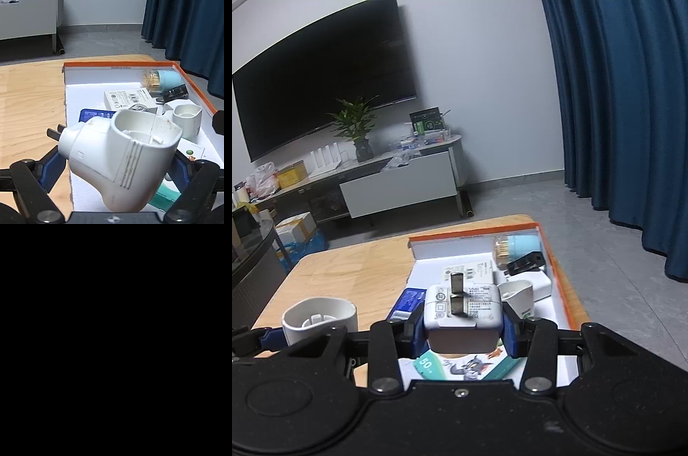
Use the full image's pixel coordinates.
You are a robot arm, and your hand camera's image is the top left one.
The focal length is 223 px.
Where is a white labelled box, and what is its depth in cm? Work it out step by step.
Location: (128, 99)
Opposite edges: (104, 98), (154, 100)
Apparent size = √((154 − 104)² + (100 − 98)²) = 50 px
Actual size ≈ 7.8 cm
Depth = focal length × actual size ÷ apparent size = 223 × 7.8 ÷ 50 = 34.8 cm
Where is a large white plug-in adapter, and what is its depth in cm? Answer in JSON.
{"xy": [120, 158], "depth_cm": 10.8}
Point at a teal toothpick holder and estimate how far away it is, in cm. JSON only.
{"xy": [162, 79], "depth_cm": 38.5}
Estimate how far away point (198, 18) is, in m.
1.104
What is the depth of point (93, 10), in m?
1.582
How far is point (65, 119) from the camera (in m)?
0.330
